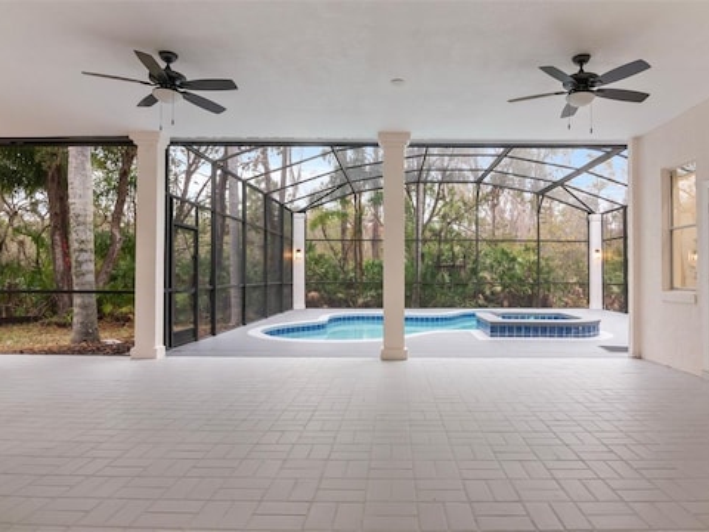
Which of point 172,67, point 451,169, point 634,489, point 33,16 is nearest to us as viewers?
point 634,489

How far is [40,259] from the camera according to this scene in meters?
10.4

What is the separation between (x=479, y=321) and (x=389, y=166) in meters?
5.48

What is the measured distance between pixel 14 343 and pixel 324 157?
6.66 m

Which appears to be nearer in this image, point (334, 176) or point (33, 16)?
point (33, 16)

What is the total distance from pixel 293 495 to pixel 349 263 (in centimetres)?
1109

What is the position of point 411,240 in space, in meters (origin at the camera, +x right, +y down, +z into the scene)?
(1.60, -0.72, 13.51)

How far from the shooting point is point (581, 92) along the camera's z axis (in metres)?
4.03

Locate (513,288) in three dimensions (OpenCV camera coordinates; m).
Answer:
(4.41, 0.63, 13.26)

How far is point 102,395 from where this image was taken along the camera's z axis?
4.71 meters

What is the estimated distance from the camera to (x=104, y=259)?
405 inches

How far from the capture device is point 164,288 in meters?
6.96

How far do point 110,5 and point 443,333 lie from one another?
278 inches

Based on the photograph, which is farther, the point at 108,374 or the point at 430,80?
the point at 108,374

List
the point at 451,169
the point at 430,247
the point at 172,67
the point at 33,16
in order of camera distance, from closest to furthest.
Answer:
the point at 33,16
the point at 172,67
the point at 451,169
the point at 430,247

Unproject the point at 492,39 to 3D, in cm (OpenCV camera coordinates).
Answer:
(109, -178, 377)

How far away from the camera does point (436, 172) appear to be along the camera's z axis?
466 inches

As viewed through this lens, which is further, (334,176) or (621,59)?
(334,176)

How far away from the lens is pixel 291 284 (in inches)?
522

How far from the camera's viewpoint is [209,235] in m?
8.24

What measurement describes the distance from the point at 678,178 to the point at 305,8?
4.88 metres

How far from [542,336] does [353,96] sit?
6.04 m

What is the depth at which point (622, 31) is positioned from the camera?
3555mm
